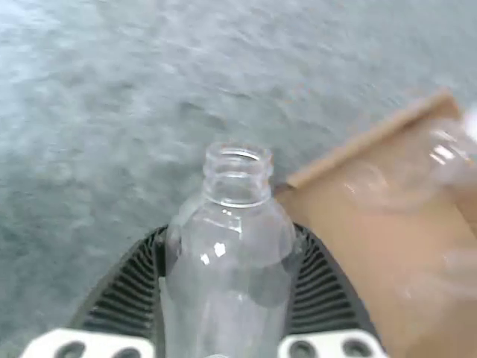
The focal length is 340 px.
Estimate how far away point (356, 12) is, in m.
0.33
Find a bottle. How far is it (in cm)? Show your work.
Location: (429, 158)
Edge pixels: (403, 134), (434, 194)
Size in the image = √((434 − 403)² + (194 − 134)²) = 68 px
True size ≈ 5.9 cm
Distance = focal length × true size ÷ size in the image = 340 × 5.9 ÷ 68 = 29.5 cm
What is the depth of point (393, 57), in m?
0.33
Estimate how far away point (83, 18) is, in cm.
26.0
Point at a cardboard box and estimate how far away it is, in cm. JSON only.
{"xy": [383, 249], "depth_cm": 27.7}
